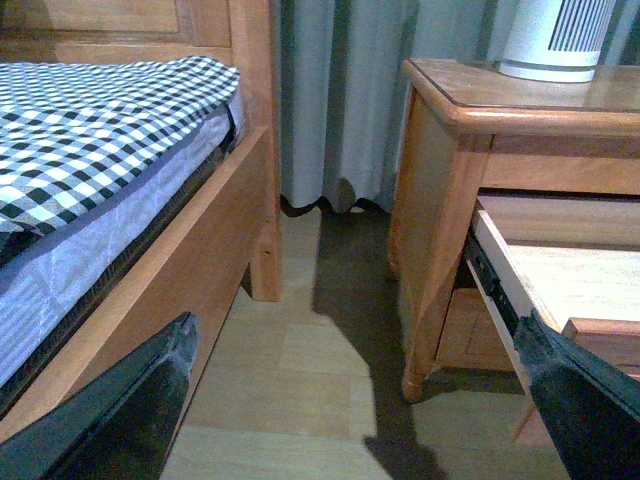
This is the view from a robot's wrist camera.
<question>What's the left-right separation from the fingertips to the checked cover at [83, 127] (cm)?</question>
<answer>Left by 20.2 cm.</answer>
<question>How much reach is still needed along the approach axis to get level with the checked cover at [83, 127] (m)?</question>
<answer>0.253 m.</answer>
